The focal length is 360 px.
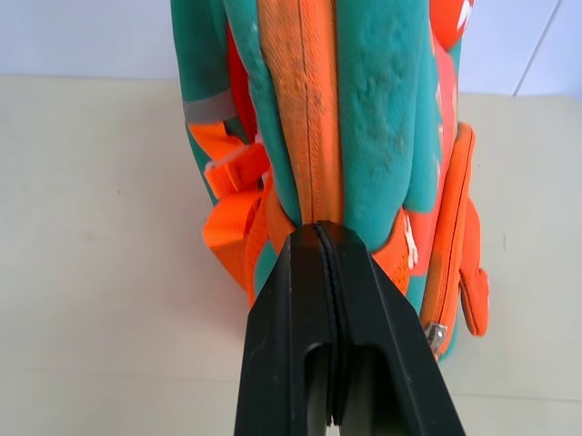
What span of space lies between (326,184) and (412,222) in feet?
0.121

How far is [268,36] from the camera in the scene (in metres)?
0.076

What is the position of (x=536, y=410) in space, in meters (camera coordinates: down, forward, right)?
(0.100, 0.183, 0.129)

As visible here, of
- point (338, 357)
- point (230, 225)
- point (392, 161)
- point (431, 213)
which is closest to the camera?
point (338, 357)

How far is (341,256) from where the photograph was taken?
0.242 ft

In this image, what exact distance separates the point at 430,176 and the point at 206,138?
12.6 centimetres

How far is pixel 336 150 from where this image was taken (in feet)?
0.279

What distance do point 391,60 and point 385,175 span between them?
0.026 metres

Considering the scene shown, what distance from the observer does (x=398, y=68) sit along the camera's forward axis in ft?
0.254

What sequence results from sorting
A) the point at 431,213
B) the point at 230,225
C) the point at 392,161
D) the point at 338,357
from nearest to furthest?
the point at 338,357 → the point at 392,161 → the point at 431,213 → the point at 230,225

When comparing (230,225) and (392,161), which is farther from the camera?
(230,225)

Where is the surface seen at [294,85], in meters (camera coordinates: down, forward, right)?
(-0.029, 0.079, 0.002)

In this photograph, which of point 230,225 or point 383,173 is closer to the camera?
point 383,173

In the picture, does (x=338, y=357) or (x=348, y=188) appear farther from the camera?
(x=348, y=188)

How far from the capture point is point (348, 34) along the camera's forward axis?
0.076 m

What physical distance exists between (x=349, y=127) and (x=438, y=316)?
104mm

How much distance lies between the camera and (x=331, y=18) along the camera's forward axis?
7.6cm

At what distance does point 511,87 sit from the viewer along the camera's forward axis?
424 mm

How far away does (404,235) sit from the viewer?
10.5 centimetres

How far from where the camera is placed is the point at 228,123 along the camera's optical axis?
0.192m

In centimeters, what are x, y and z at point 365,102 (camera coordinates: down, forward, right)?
(-2.5, 7.9, 1.7)

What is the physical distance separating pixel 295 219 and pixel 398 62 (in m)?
0.046
